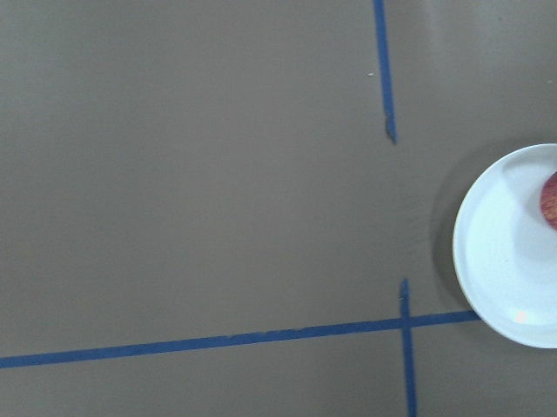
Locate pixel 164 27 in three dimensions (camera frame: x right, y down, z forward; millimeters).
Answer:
(-111, -178, 393)

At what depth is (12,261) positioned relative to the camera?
1.259 feet

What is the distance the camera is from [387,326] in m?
0.386

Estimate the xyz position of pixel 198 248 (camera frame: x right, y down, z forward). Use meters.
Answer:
(-0.076, 0.036, 0.387)

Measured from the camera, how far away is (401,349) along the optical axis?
0.386m

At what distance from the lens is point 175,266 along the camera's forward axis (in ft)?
1.266

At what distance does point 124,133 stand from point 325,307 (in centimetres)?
25.5

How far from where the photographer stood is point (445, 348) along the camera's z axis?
0.386m

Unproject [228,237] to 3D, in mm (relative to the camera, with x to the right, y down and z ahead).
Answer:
(-48, 26, 387)

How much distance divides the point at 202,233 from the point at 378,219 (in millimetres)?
169

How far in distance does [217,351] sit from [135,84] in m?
0.269

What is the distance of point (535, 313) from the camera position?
1.255 ft

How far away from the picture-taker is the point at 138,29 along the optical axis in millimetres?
392

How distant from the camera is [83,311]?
38.4cm

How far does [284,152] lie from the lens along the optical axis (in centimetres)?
39.1

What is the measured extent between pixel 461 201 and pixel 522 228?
62 mm

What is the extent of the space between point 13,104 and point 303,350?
14.39 inches

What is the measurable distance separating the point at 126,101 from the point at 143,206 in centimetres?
10.3
